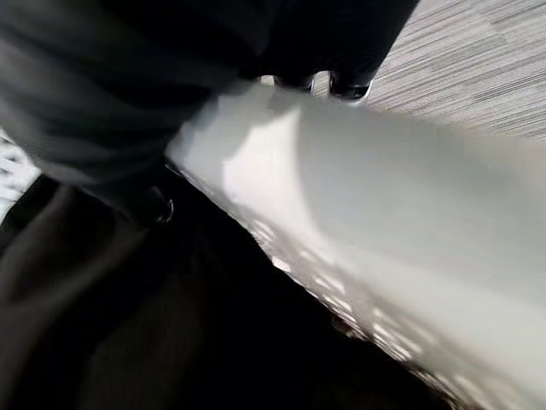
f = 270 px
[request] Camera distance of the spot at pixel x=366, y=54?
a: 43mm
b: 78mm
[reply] b
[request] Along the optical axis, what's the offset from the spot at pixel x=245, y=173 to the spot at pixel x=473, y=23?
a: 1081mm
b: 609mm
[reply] b
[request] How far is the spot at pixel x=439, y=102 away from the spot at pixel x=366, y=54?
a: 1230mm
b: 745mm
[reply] b
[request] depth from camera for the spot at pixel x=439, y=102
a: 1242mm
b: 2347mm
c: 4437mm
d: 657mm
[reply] d
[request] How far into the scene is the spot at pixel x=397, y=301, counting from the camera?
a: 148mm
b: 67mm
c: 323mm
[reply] b
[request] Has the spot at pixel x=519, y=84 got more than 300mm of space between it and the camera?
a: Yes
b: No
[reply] a
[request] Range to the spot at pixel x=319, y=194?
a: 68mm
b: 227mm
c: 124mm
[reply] a
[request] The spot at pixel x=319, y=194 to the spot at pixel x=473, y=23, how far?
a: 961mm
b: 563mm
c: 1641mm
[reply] a
